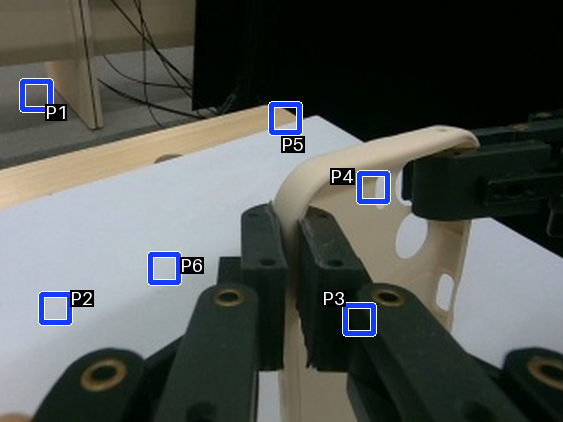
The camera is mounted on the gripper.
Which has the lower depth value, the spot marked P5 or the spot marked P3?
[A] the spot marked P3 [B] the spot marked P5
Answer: [A] the spot marked P3
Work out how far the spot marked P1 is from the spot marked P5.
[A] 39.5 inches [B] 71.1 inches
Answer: [B] 71.1 inches
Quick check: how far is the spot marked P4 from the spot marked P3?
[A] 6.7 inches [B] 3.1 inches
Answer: [B] 3.1 inches
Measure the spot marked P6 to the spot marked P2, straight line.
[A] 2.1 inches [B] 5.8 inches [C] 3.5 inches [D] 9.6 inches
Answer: [C] 3.5 inches
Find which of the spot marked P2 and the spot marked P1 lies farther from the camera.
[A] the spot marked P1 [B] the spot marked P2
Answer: [A] the spot marked P1
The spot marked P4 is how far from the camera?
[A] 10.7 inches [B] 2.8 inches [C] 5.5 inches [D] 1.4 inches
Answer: [C] 5.5 inches
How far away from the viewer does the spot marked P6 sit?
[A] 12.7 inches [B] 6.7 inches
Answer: [A] 12.7 inches
